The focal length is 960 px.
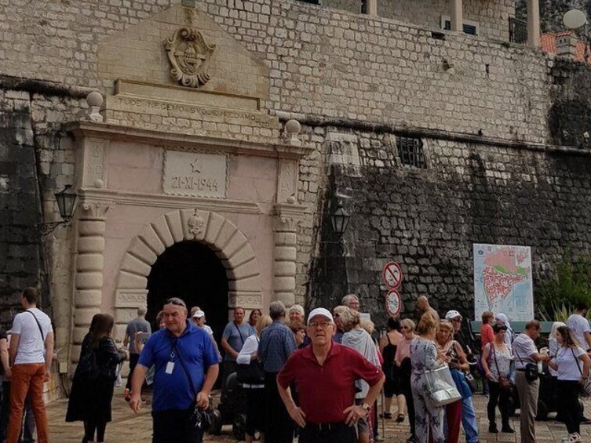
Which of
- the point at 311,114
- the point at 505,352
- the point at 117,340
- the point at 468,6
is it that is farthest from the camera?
the point at 468,6

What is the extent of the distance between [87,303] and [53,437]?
14.3ft

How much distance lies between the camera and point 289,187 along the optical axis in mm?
17705

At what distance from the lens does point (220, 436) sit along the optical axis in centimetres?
1162

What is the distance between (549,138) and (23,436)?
15.7m

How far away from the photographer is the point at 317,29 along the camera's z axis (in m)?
19.3

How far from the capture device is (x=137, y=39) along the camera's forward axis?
55.8 ft

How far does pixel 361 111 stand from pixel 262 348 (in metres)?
10.8

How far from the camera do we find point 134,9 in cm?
1718

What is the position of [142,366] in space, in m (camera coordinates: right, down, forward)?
(-1.17, 1.11, 7.35)

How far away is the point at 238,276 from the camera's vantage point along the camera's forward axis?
56.2 ft

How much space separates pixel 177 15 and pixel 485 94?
25.5ft

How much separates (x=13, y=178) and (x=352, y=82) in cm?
749

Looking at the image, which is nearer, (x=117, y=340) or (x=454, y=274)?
(x=117, y=340)

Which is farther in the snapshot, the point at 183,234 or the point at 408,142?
the point at 408,142

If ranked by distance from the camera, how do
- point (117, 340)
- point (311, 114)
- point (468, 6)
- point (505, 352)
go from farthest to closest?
point (468, 6), point (311, 114), point (117, 340), point (505, 352)

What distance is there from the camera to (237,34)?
59.9 ft

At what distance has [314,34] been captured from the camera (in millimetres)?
19247

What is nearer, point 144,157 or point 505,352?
point 505,352

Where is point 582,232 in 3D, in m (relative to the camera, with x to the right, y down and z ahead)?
(6.79, 0.26, 22.59)

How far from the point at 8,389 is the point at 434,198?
1188 centimetres

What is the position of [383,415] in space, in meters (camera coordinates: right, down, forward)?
(1.13, 2.49, 12.33)

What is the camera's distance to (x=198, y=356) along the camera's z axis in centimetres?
736
